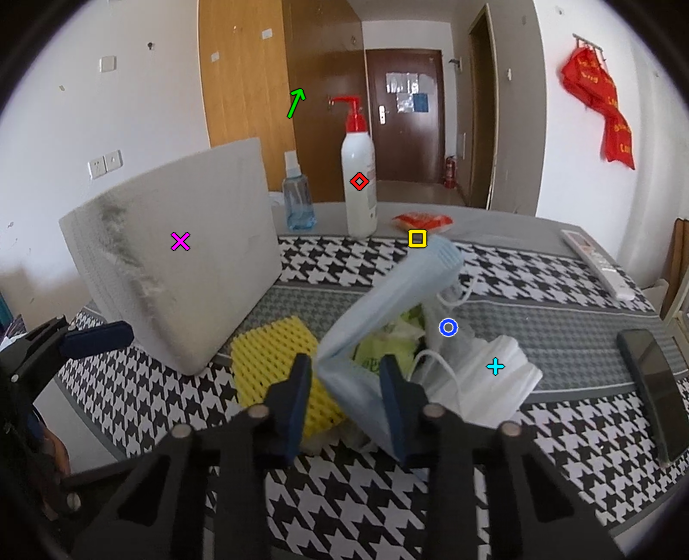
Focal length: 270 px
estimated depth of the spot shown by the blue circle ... 168 millimetres
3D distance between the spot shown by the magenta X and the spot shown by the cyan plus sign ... 235 millimetres
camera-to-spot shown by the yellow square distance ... 354 millimetres
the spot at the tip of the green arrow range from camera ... 1142 millimetres
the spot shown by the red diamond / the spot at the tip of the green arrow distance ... 1323 millimetres
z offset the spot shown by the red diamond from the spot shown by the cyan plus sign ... 152 millimetres
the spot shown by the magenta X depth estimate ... 151 millimetres
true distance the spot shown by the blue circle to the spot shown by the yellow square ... 213 millimetres
